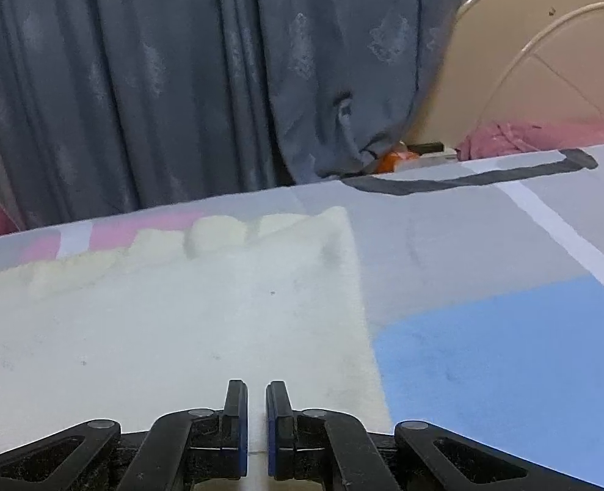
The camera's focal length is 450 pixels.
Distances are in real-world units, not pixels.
Question: Please estimate how far the point at (21, 225) lies from the point at (205, 473).
Answer: 1.288 m

Question: Give me the depth of the point at (21, 225).
Answer: 1.115 m

Question: distance the point at (275, 149) and the point at (493, 35)
Answer: 0.692 m

Question: Say the depth of the point at (496, 253).
Answer: 0.251 m

Question: Tell me which of the point at (275, 149) and the point at (205, 473) sits nearer to the lens.
Answer: the point at (205, 473)

Question: What's the range from the camera to the point at (286, 444)?
Answer: 0.092 m

